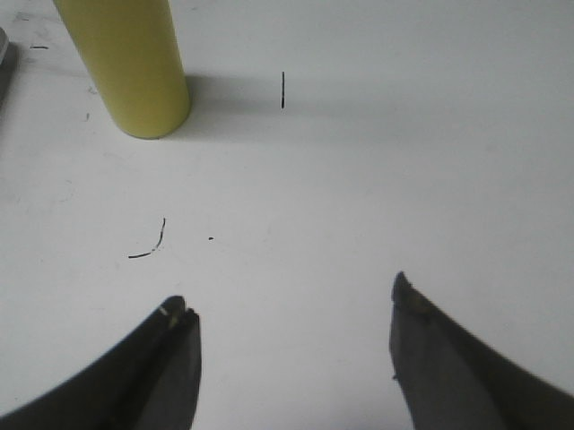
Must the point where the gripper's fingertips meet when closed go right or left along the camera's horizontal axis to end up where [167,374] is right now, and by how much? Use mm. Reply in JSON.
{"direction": "left", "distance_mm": 27}

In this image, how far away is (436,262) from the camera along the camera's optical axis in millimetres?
314

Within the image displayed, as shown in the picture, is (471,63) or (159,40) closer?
(159,40)

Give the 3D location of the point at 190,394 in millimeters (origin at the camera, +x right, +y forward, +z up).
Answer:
(-23, 107, -46)

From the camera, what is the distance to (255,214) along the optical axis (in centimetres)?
32.4

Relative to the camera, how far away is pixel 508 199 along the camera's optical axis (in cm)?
33.9

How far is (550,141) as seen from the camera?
365 millimetres

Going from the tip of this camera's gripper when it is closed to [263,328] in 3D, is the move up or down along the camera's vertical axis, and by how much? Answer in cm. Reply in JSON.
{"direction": "down", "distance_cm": 4.9}

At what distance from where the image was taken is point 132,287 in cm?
29.6

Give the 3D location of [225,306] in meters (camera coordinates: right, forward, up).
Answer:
(-0.039, 0.294, -0.068)

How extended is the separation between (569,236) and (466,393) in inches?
12.37

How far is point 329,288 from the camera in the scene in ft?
0.993

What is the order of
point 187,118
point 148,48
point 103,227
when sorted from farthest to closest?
point 187,118, point 103,227, point 148,48

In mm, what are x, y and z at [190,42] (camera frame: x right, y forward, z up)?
(-82, 391, 143)

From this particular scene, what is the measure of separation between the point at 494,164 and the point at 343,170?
0.121 m

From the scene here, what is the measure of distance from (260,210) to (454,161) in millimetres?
159

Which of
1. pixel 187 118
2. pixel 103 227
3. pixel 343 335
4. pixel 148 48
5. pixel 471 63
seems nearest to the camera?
pixel 148 48

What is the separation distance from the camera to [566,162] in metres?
0.357

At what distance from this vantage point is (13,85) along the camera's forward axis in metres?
0.360

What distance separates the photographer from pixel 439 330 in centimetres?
8.9

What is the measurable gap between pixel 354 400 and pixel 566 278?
0.572ft

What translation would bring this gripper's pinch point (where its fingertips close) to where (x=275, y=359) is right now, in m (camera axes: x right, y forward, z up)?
(-0.008, 0.164, -0.066)

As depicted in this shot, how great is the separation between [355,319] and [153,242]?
149mm

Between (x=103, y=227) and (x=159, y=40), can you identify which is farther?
(x=103, y=227)

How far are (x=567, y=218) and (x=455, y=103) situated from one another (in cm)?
12.5

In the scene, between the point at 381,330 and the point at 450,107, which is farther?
the point at 450,107

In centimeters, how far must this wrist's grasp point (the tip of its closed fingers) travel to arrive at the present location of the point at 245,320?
18.2
